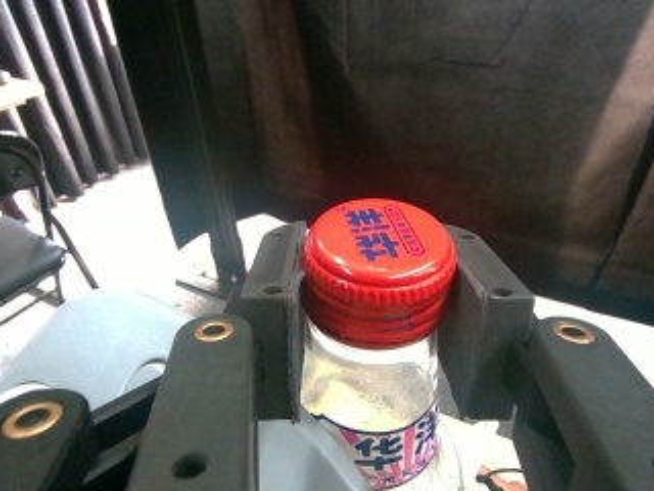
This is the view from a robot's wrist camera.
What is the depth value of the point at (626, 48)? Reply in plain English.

34.5 inches.

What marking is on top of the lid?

It has dark blue Asian-style characters next to a small outlined strip of text.

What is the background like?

Dark curtains hang behind the scene, with a bright floor showing at the left.

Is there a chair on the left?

Yes, a black one.

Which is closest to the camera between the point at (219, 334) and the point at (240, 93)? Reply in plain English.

The point at (219, 334) is closer to the camera.

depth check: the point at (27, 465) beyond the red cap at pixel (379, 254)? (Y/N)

N

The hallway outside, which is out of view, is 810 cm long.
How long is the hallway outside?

810 cm

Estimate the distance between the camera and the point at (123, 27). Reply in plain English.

It's roughly 42.0 inches from the lens.

